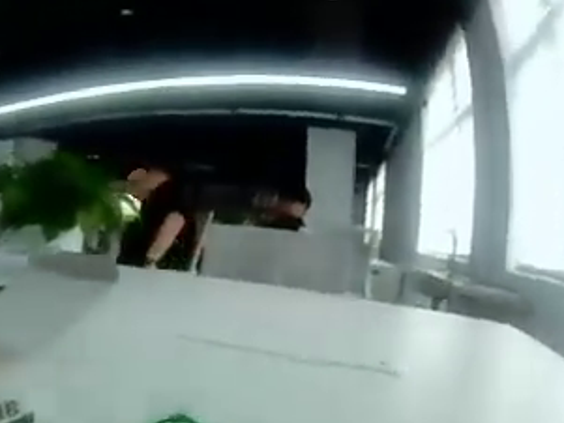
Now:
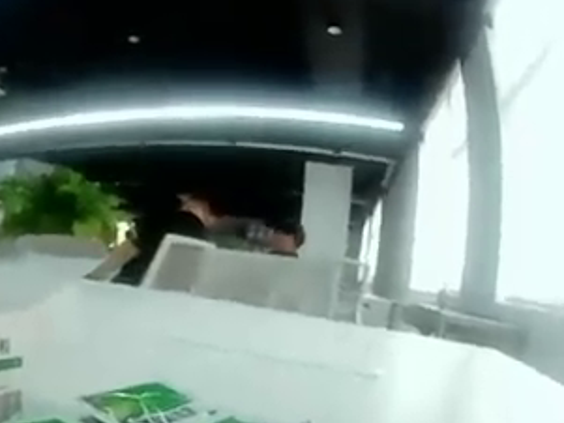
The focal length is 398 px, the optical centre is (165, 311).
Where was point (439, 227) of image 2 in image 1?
[446, 192]
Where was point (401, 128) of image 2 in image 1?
[404, 91]
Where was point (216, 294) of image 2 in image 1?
[226, 273]
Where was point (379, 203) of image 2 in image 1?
[383, 165]
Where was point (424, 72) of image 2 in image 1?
[425, 37]
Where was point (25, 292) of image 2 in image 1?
[29, 338]
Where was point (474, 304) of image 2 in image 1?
[485, 272]
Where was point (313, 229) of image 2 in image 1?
[318, 193]
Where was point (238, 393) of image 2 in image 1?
[261, 408]
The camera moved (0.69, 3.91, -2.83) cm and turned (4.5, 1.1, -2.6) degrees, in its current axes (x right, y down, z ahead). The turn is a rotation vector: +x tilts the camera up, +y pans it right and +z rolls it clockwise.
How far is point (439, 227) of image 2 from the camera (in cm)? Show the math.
In image 1: (446, 192)
Lens distortion: too large to triangulate
Estimated depth: about 278.4 cm
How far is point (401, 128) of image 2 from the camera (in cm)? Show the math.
In image 1: (404, 91)
Lens distortion: too large to triangulate
Estimated depth: about 332.1 cm
